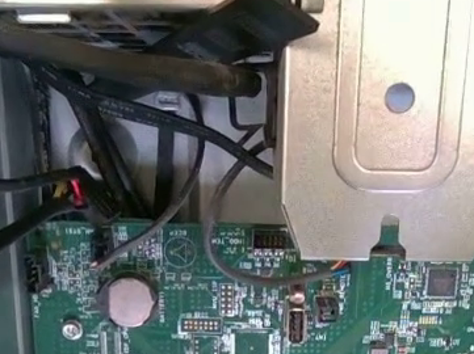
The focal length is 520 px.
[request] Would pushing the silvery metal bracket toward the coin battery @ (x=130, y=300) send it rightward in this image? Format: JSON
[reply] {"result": "no"}
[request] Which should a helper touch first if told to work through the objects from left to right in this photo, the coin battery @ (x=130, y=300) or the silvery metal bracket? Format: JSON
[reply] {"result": "the coin battery"}
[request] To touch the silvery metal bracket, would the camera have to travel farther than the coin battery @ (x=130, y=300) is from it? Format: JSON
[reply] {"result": "no"}
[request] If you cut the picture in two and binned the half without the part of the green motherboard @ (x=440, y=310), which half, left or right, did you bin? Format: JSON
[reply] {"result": "left"}
